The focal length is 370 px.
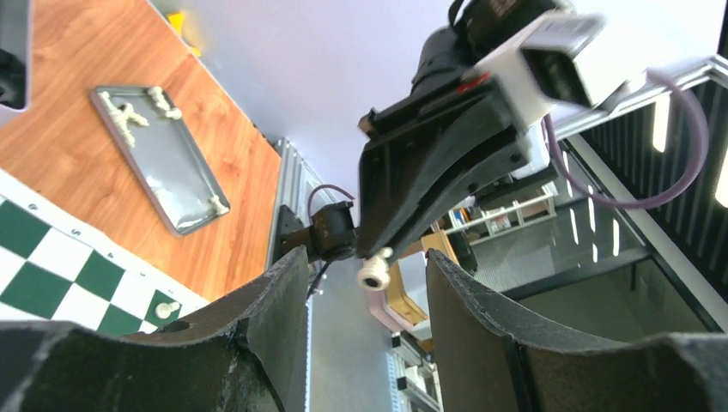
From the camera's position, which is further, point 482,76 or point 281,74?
point 281,74

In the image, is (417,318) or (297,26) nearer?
(297,26)

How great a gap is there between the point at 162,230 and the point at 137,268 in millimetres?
62

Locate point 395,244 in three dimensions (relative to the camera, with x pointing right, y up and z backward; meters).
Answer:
(0.016, -0.022, -0.235)

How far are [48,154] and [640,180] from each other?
4.53 metres

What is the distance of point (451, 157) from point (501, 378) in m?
0.17

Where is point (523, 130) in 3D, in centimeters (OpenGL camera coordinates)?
(9.4, 4.9, -22.9)

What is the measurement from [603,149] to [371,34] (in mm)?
4260

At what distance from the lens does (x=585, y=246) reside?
3900 mm

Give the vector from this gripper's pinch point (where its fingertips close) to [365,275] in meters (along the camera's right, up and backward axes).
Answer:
(-0.002, -0.021, -0.069)

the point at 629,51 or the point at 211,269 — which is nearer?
the point at 629,51

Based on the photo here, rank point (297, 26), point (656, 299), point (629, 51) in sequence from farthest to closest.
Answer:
point (656, 299)
point (297, 26)
point (629, 51)

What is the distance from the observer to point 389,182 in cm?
23.7

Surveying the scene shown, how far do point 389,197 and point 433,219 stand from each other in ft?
0.11

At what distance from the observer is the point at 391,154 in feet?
0.80

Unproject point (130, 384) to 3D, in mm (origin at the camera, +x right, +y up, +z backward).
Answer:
(-28, -20, -42)

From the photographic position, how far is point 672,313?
11.081 ft

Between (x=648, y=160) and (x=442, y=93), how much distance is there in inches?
166.49

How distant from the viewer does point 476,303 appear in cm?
8.9

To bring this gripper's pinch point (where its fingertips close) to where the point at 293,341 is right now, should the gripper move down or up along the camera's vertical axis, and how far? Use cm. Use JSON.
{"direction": "down", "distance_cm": 2.4}

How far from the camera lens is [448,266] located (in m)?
0.12

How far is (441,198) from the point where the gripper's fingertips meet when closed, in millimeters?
101

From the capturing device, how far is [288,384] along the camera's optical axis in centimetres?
11.0

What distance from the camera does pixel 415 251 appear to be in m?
0.95

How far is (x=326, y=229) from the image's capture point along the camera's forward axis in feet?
1.98

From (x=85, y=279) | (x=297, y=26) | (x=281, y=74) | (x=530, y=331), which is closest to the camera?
(x=530, y=331)

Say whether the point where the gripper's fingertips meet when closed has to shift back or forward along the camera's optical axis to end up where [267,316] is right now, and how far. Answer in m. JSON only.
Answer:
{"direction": "back", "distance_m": 0.064}
